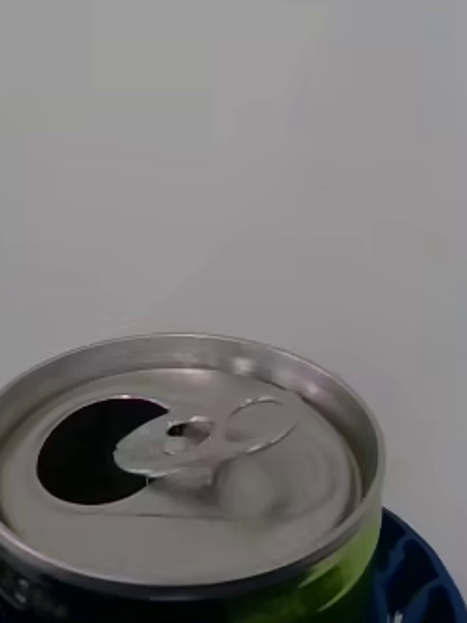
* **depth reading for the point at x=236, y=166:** 24.7 cm
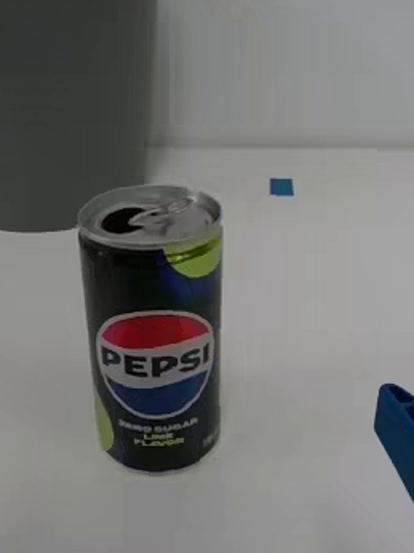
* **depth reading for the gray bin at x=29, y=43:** 37.2 cm
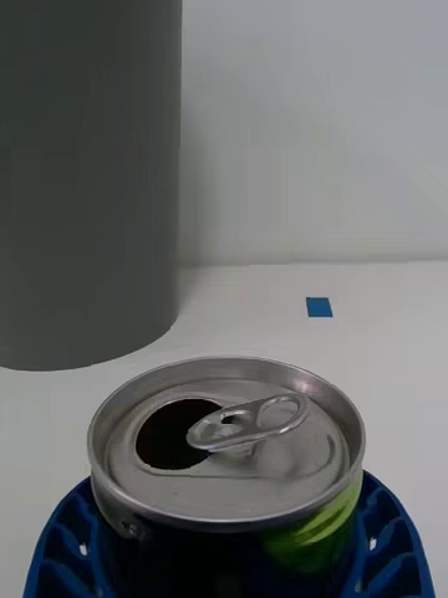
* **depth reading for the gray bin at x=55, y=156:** 25.9 cm
